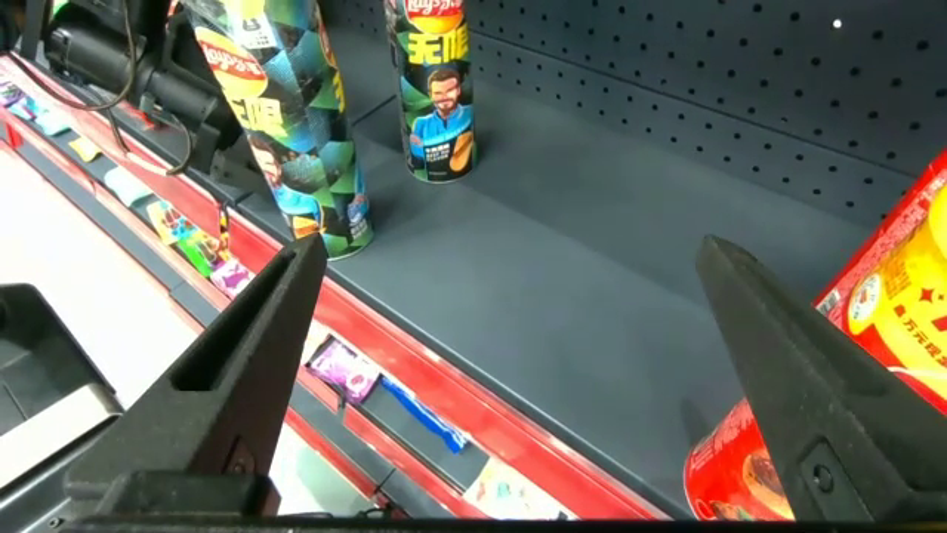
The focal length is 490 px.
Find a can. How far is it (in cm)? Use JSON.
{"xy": [261, 36], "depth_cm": 23.9}
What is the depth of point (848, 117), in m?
0.356
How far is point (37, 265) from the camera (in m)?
1.638
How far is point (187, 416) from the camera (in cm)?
7.6
